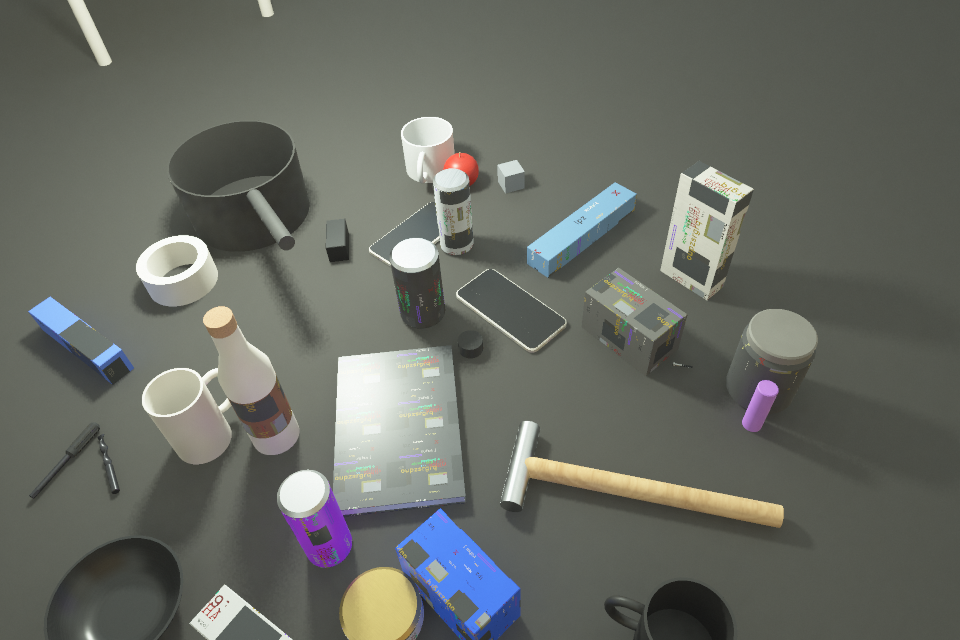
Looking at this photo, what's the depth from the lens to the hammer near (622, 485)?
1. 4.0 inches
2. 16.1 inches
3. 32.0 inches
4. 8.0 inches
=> 3
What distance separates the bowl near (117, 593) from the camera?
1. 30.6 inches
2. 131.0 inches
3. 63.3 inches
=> 1
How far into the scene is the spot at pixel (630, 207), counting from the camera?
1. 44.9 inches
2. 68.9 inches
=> 1
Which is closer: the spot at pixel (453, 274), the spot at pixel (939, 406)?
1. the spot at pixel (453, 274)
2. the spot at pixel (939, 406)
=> 2
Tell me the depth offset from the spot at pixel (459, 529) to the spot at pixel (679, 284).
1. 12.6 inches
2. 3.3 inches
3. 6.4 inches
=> 1
